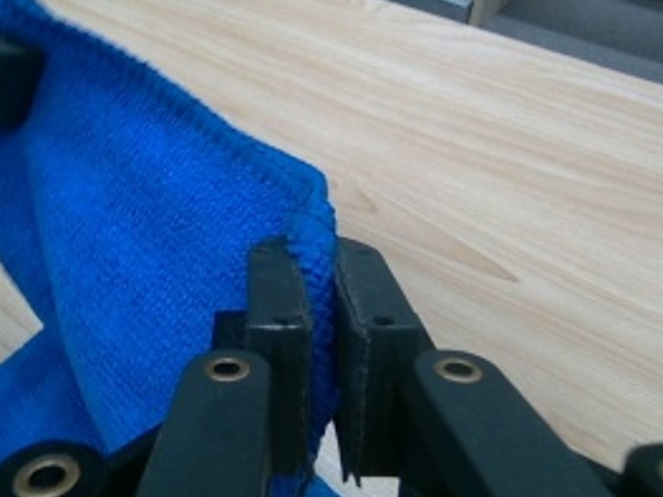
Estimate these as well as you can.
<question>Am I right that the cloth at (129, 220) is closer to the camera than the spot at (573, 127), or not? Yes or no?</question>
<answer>Yes.</answer>
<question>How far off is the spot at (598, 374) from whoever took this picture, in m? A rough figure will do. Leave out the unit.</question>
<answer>0.23</answer>
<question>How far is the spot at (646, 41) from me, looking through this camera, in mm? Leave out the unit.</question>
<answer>1462</answer>
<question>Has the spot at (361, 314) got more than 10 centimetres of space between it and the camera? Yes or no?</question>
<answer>No.</answer>
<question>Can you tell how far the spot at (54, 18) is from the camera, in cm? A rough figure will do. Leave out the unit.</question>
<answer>12</answer>
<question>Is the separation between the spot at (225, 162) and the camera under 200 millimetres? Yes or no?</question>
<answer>Yes.</answer>
